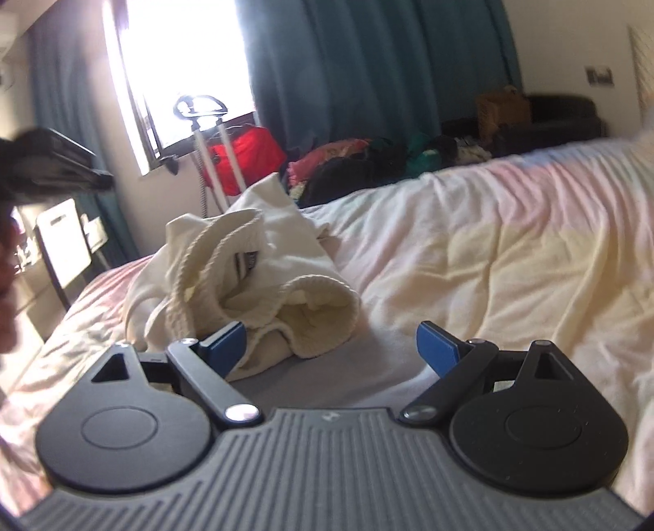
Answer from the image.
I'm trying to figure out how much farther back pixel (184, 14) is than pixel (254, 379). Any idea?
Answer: 102 centimeters
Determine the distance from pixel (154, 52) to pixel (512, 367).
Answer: 223 centimeters
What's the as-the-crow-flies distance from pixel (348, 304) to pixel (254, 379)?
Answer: 11 centimeters
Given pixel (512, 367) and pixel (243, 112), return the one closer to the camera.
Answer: Pixel (512, 367)
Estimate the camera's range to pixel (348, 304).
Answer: 29 centimeters
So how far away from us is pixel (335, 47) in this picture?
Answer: 131 centimeters
